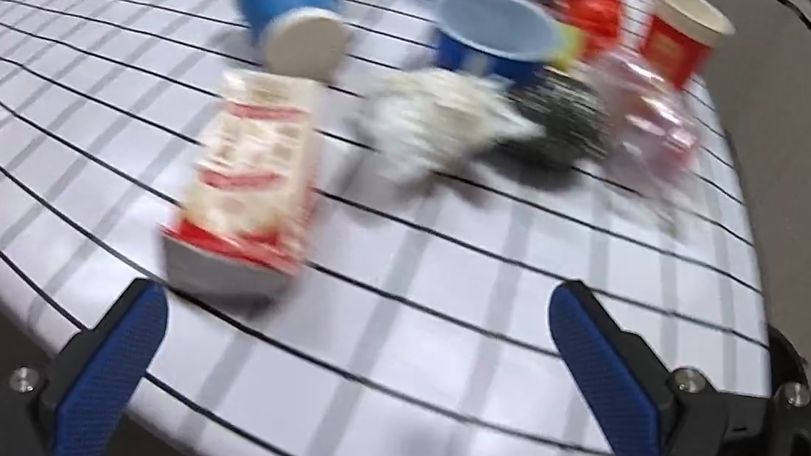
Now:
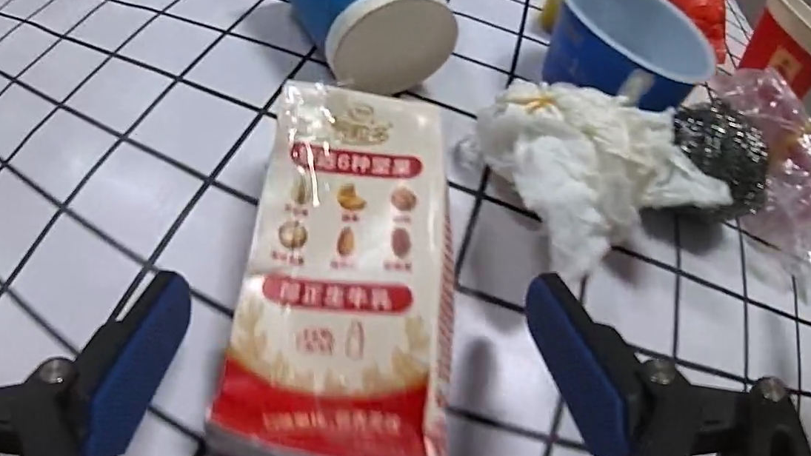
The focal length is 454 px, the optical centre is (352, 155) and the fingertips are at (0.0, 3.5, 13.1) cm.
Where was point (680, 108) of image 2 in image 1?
[521, 80]
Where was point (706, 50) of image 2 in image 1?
[557, 37]
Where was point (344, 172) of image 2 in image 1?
[254, 117]
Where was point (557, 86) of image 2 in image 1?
[418, 70]
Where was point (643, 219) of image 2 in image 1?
[487, 159]
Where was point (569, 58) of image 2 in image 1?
[435, 52]
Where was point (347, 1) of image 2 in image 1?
[268, 21]
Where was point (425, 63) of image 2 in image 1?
[325, 61]
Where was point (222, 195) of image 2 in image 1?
[187, 143]
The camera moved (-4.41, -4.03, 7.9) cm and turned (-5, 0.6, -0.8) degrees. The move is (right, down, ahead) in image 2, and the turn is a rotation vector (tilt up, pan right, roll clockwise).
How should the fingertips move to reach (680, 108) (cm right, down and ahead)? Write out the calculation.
Same point in image 1: (521, 80)
Lens distortion: too large to triangulate
Estimated depth: about 14.8 cm
Right of the camera: about 13.2 cm
Down from the camera: about -1.9 cm
Offset = (right, down, depth) - fingertips = (13.2, -1.9, 14.8) - (0.0, 3.5, 13.1) = (13.2, -5.4, 1.7) cm
Between the fingers? no
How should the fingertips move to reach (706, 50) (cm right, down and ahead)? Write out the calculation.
Same point in image 1: (557, 37)
Lens distortion: too large to triangulate
Estimated depth: about 16.0 cm
Right of the camera: about 16.5 cm
Down from the camera: about -4.9 cm
Offset = (right, down, depth) - fingertips = (16.5, -4.9, 16.0) - (0.0, 3.5, 13.1) = (16.5, -8.4, 2.9) cm
Between the fingers? no
